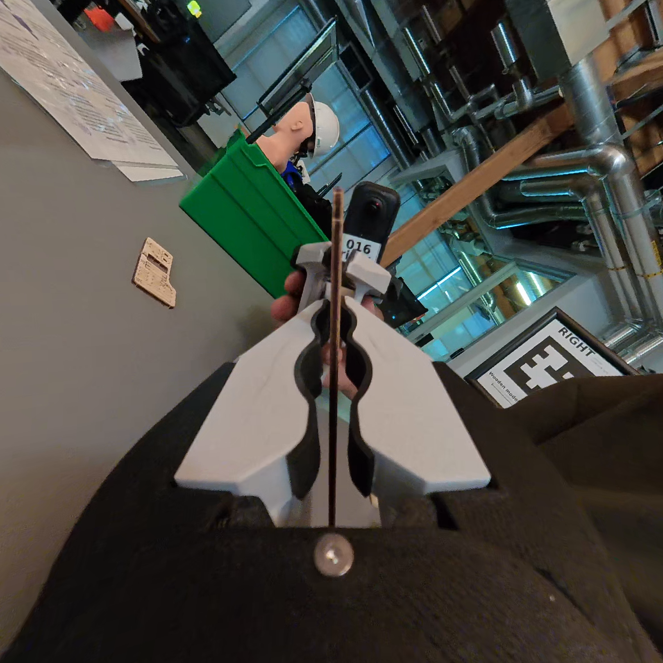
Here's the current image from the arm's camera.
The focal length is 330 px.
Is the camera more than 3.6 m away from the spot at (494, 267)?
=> yes
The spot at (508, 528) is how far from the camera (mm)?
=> 57 mm
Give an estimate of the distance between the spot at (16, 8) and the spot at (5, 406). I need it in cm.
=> 44.6 cm
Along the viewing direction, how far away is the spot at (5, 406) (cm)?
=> 10.5 cm
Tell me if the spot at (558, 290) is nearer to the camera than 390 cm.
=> yes
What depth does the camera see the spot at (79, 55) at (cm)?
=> 40.3 cm
